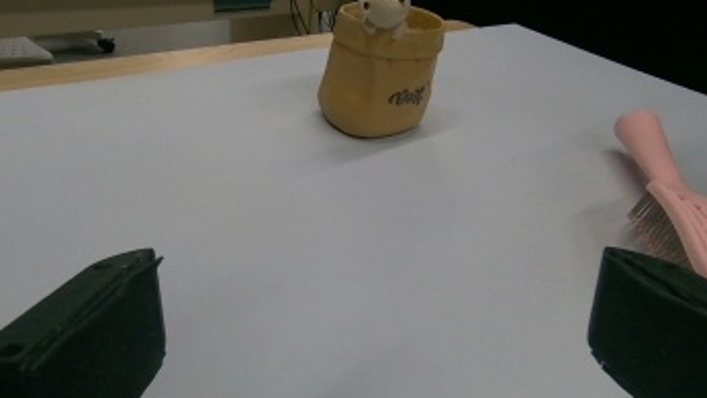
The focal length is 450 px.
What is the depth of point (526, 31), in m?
0.64
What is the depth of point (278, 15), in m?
1.63
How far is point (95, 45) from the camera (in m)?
1.89
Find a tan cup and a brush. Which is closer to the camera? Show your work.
Tan cup: at (376, 74), depth: about 29.6 cm
Brush: at (703, 223), depth: about 24.0 cm
Depths: 24.0 < 29.6
Closer to the camera: brush
